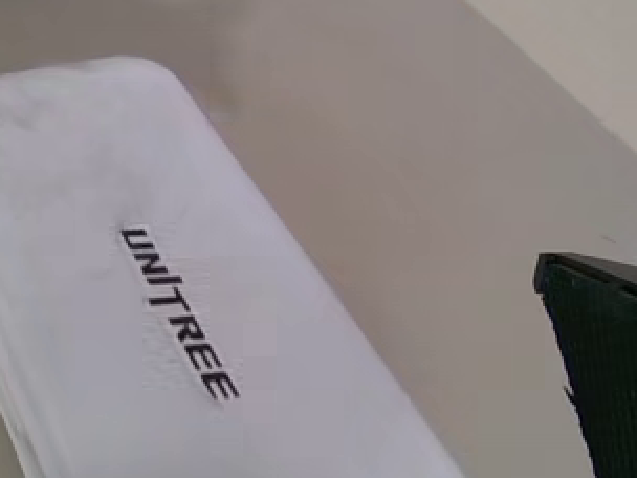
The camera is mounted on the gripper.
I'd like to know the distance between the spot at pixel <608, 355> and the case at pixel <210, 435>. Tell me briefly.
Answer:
It's about 11.6cm.
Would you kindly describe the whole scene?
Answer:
A smooth white object with dark lettering lies on a plain greyish-beige surface, running off the left and bottom of the view. A dark, ridged piece reaches in from the right edge, and a paler area shows in the top right corner.
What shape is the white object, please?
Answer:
It looks like a long, flat rectangle with rounded corners, though part of it is out of view.
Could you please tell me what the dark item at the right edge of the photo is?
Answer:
It appears to be a black, ridged gripper finger or jaw, only partly in view.
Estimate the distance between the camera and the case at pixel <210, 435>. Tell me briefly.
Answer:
18.9cm or so.
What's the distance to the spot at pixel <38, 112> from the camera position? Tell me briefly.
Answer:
That's 24.4cm.
